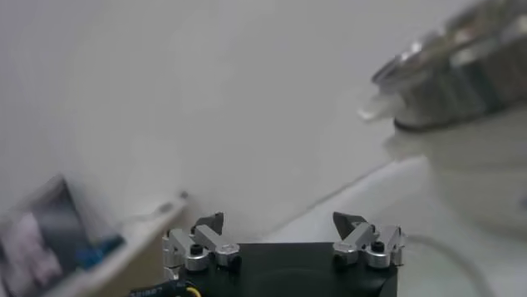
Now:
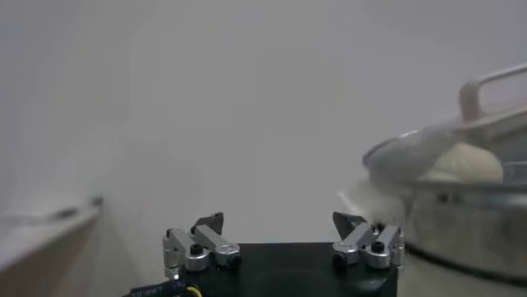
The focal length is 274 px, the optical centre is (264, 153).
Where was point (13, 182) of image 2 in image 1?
[122, 199]
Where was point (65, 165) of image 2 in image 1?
[151, 176]
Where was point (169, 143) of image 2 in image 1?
[220, 132]
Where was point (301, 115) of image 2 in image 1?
[319, 70]
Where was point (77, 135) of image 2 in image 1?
[152, 149]
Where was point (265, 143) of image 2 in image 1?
[296, 105]
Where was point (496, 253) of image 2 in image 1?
[467, 103]
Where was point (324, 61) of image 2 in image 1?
[323, 15]
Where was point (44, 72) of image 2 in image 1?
[114, 111]
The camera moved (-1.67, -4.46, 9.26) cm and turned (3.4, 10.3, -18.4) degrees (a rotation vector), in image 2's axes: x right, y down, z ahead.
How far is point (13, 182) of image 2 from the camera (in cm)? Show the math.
In image 1: (122, 199)
Lens distortion: small
Corrected for the turn = (122, 199) rotated by (-3.4, -10.3, 18.4) degrees = (40, 160)
Parallax in x = 40 − 13 = 27 px
Pixels from centre = 40 − 264 = -224 px
Depth = (focal length × move right − pixels from centre × move ahead) ÷ parallax = (274 × (-1.67) − (-224) × 9.26) ÷ 27 = (-457.58 − (-2074.24)) ÷ 27 = 1616.66 ÷ 27 = 59.9 cm
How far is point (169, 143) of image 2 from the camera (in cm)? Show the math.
In image 1: (220, 132)
Lens distortion: small
Corrected for the turn = (220, 132) rotated by (-3.4, -10.3, 18.4) degrees = (175, 126)
Parallax in y = 126 − 143 = -17 px
Pixels from centre = 126 − 153 = -27 px
Depth = (focal length × move down − pixels from centre × move ahead) ÷ parallax = (274 × (-4.46) − (-27) × 9.26) ÷ (-17) = (-1222.04 − (-250.02)) ÷ (-17) = -972.02 ÷ (-17) = 57.2 cm
